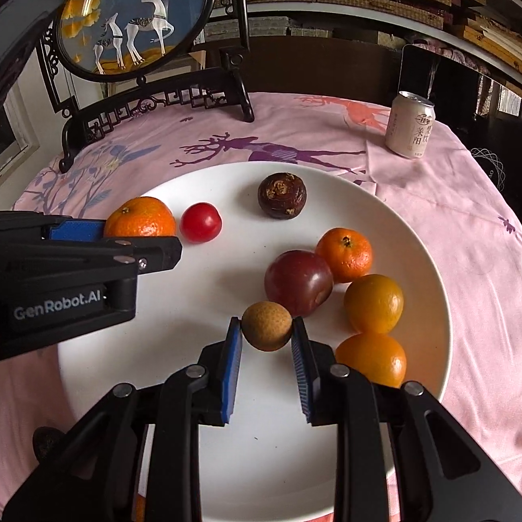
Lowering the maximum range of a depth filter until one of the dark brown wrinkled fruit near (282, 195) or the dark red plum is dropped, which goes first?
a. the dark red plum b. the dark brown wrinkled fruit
b
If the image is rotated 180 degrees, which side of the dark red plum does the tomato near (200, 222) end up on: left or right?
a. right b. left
a
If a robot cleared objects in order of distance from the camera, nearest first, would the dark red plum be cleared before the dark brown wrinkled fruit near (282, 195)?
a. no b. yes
b
